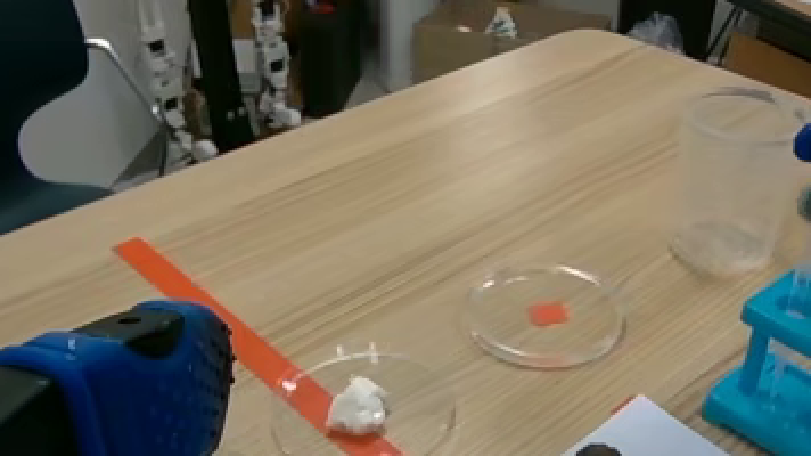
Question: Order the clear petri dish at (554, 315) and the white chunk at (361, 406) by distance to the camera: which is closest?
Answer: the white chunk

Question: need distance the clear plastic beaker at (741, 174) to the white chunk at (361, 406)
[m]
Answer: about 0.252 m

